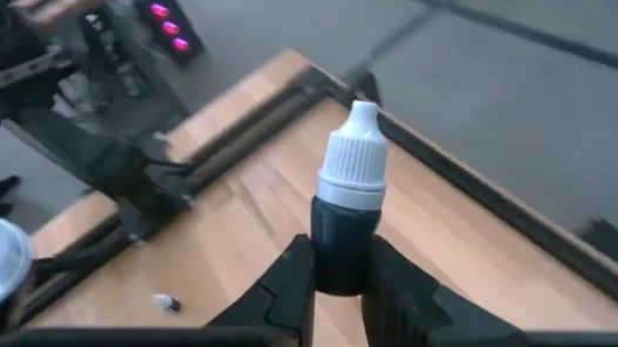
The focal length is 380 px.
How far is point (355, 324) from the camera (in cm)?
45.5
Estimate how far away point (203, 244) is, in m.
0.598
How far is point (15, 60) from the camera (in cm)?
33.8
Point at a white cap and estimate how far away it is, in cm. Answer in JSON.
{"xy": [351, 187], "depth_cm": 9.2}
